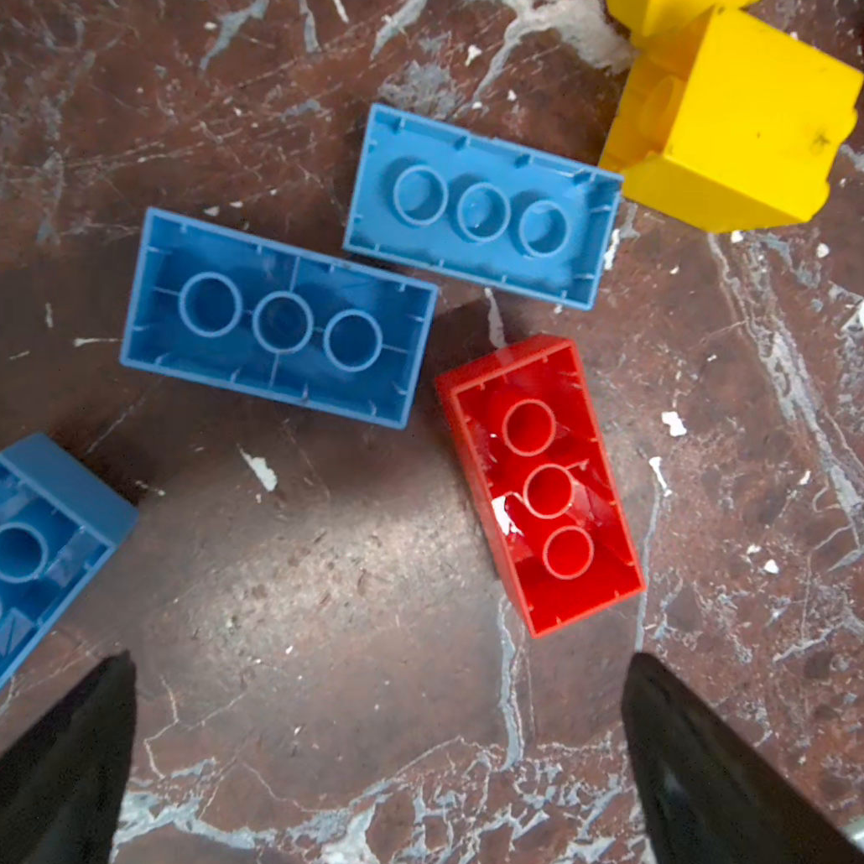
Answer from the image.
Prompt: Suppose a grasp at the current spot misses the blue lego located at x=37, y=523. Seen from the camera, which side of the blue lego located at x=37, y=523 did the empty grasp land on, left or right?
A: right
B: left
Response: A

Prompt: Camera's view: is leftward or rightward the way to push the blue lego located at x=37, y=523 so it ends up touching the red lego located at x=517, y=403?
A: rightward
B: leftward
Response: A

